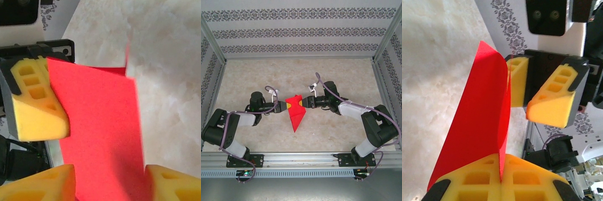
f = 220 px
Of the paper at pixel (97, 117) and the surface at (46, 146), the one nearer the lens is the paper at pixel (97, 117).
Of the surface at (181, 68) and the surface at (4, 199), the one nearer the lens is the surface at (4, 199).
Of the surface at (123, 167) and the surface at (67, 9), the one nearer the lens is the surface at (123, 167).
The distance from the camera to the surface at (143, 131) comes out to 27 centimeters.
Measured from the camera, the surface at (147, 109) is 27 centimeters away.
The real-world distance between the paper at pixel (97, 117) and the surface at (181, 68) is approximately 17 centimeters.
